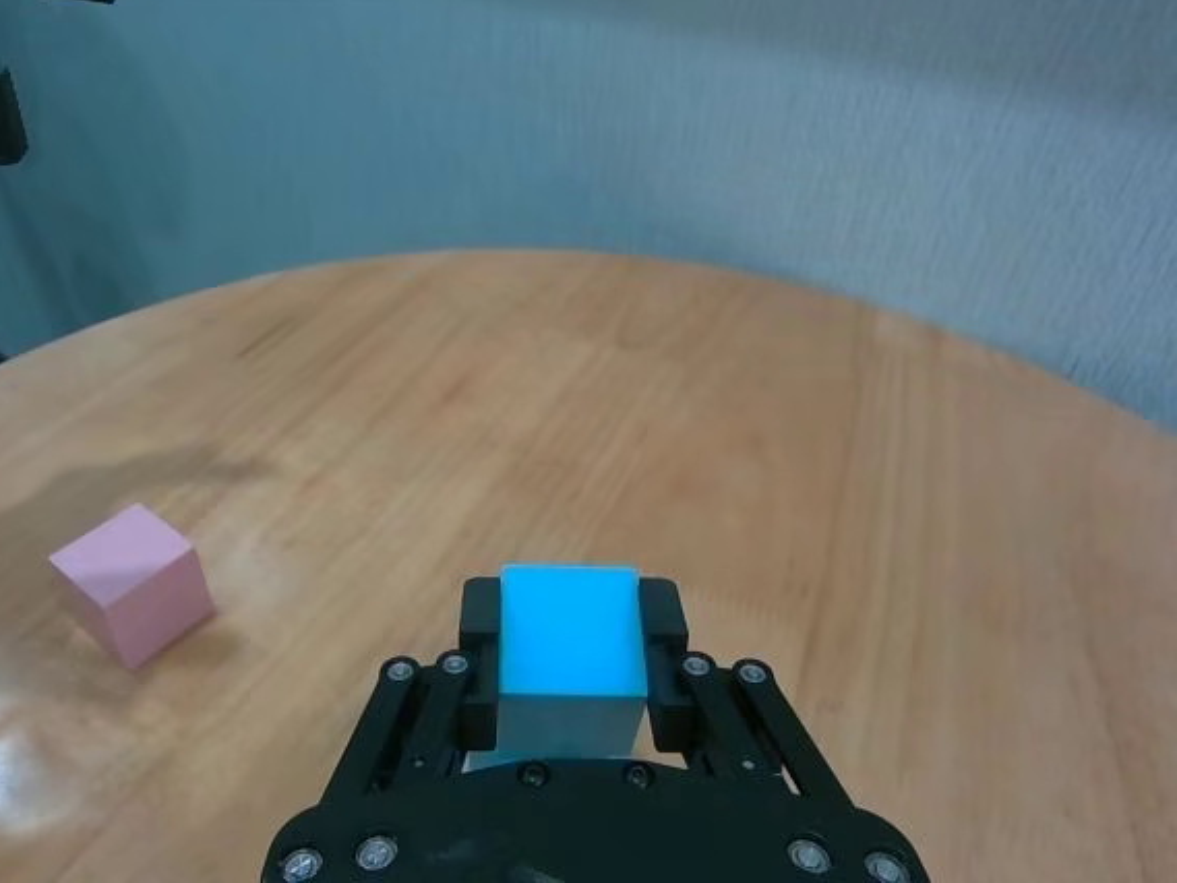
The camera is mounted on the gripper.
To grasp the pink block, what opening width is needed? Give it in centimeters. Reply in plain English.
Maybe 3.8 centimeters.
Quick one: depth of the pink block? Give it in centimeters. Reply in plain English.
23.2 centimeters, roughly.
I need the actual distance from the held cube at (569,637) to the pink block at (133,580), not the on-screen one. Give it in centimeters. Reply in plain English.
Best guess: 14.3 centimeters.
